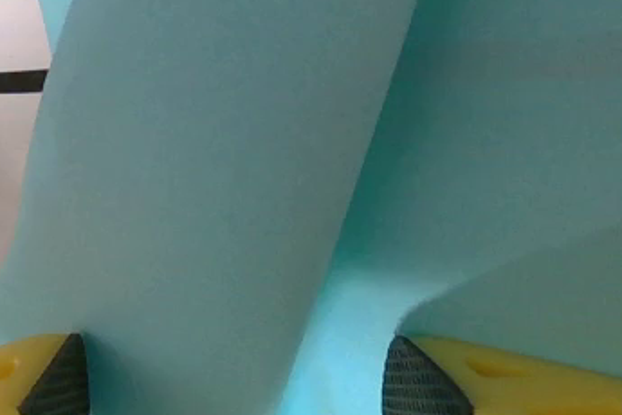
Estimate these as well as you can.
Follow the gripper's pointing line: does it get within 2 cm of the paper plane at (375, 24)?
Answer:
Nope.
